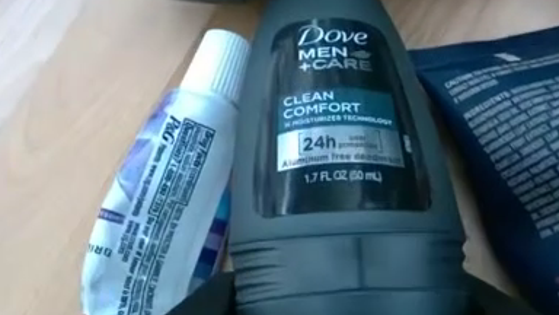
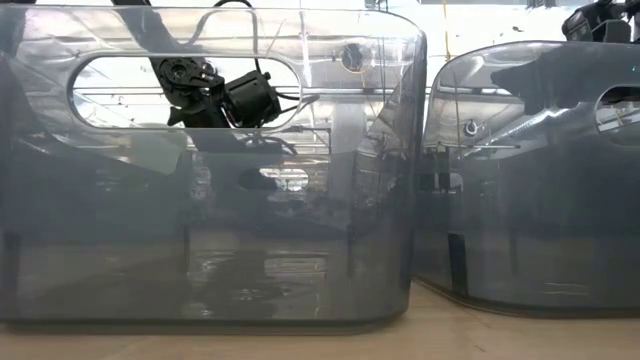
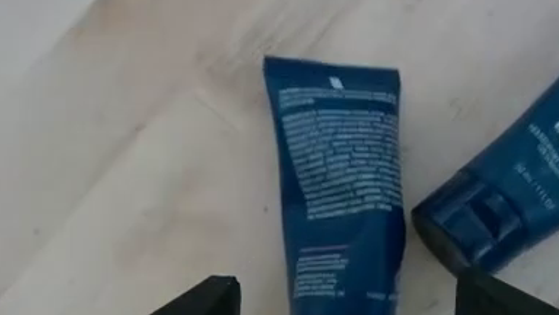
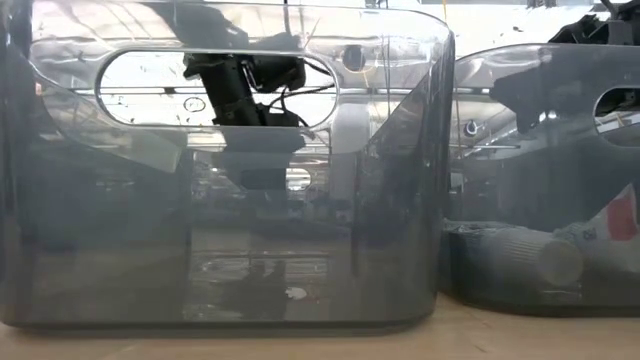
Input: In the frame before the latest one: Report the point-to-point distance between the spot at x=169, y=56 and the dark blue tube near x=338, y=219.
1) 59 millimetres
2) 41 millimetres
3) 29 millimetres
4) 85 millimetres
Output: 4
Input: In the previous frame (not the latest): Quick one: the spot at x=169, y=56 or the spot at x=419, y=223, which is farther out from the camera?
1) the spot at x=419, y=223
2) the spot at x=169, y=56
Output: 2
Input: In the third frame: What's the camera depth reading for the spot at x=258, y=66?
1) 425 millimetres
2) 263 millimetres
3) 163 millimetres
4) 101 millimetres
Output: 3
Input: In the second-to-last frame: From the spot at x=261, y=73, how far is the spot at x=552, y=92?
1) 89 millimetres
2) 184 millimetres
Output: 1
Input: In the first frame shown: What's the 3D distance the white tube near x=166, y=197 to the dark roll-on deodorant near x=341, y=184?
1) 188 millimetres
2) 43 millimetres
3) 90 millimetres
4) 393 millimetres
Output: 2
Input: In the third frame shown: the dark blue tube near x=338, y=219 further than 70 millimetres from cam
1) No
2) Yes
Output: 2
